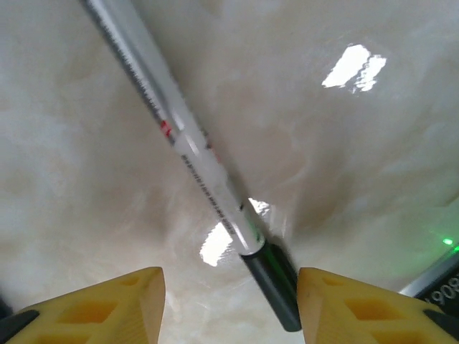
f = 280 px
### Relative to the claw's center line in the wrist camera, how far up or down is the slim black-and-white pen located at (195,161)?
0.040 m up

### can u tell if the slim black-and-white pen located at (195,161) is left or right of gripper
left

